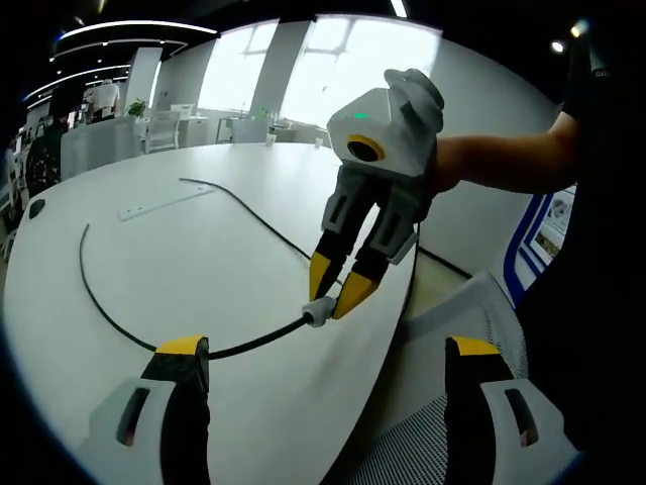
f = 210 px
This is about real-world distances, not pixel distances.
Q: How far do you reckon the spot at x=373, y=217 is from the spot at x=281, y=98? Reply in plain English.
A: The distance is about 2.92 metres.
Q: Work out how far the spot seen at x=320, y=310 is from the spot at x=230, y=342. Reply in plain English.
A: They're about 0.15 metres apart.
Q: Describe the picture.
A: In a bright office, a person uses a hand-held gripper with yellow-tipped fingers to hold a pale fitting at the end of a black cable over a white table, with another gripper's jaws in the foreground.
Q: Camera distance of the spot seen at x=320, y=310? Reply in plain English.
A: 0.17 metres from the camera.
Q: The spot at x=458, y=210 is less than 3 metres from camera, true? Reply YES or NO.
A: YES
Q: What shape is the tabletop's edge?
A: The tabletop's edge looks curved, though the wide-angle lens may exaggerate it.
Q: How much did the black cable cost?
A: The photo doesn't show what the cable cost, so I can't tell.
